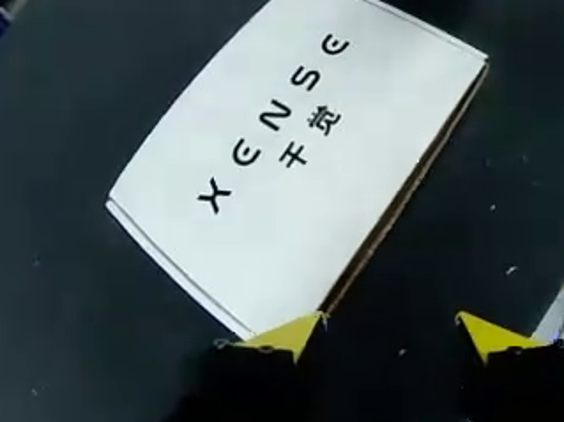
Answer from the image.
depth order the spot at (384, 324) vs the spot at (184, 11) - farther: spot at (184, 11)
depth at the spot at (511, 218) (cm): 18.9
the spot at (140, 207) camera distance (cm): 20.7
